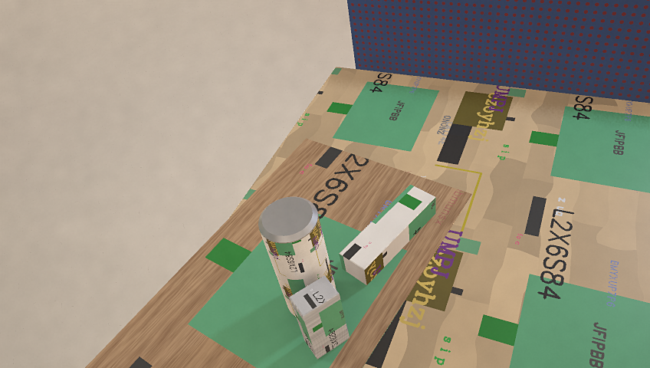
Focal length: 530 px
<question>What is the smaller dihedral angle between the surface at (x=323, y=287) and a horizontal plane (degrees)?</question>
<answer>0 degrees</answer>
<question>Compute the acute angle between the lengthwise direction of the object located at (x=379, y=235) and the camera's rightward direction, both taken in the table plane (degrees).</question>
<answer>47 degrees</answer>
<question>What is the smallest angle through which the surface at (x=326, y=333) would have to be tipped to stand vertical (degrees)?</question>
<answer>0 degrees</answer>
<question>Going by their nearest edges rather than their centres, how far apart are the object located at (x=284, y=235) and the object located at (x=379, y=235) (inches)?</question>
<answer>0.8 in</answer>
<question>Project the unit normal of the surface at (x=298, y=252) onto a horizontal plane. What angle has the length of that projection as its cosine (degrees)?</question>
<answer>0 degrees</answer>
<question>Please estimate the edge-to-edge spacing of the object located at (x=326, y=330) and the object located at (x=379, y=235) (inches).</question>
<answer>2.0 in</answer>
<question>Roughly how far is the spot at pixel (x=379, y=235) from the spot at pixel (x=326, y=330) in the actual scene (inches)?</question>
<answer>4.9 in</answer>
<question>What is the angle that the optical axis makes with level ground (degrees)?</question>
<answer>44 degrees</answer>
